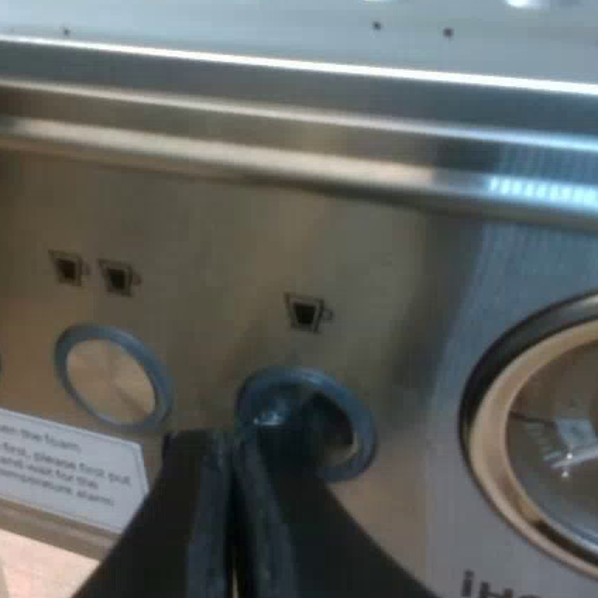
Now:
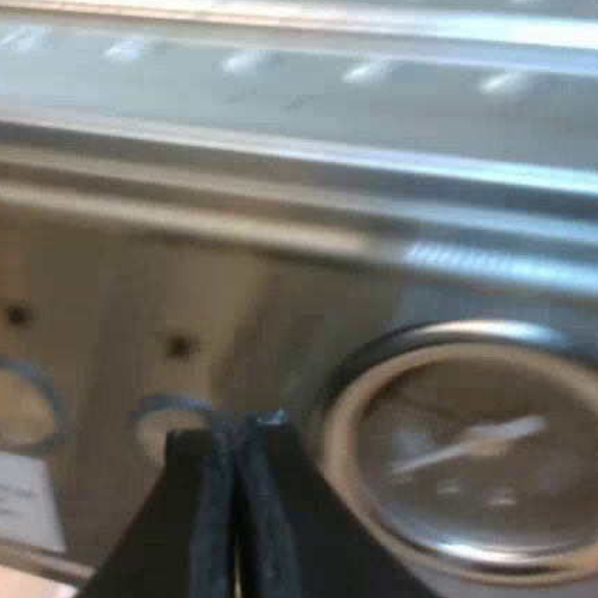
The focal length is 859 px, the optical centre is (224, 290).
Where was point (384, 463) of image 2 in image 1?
[541, 456]
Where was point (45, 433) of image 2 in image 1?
[146, 413]
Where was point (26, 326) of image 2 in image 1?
[127, 293]
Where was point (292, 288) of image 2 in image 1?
[447, 245]
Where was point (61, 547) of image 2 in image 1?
hidden
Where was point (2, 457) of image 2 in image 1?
[94, 439]
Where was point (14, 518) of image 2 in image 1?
[104, 506]
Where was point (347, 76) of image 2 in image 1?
[510, 3]
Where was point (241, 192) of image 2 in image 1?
[394, 130]
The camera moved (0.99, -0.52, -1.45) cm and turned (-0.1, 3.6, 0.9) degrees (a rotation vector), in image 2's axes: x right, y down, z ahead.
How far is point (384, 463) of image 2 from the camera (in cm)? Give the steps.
Same point in image 1: (541, 456)
Lens distortion: small
Corrected for the turn = (541, 456) rotated by (0.1, -3.6, -0.9) degrees = (483, 447)
Parallax in x = 483 - 384 = 99 px
Pixels from centre = 483 - 224 = 259 px
Depth = (focal length * move right - pixels from centre * move ahead) / parallax = (859 * 0.99 - 259 * (-1.45)) / 99 = (850.41 - (-375.55)) / 99 = 1225.96 / 99 = 12.4 cm
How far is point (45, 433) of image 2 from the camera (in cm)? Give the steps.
Same point in image 1: (146, 413)
Lens distortion: small
Corrected for the turn = (146, 413) rotated by (0.1, -3.6, -0.9) degrees = (93, 414)
Parallax in x = 93 - 45 = 48 px
Pixels from centre = 93 - 224 = -131 px
Depth = (focal length * move right - pixels from centre * move ahead) / parallax = (859 * 0.99 - (-131) * (-1.45)) / 48 = (850.41 - 189.95) / 48 = 660.46 / 48 = 13.8 cm
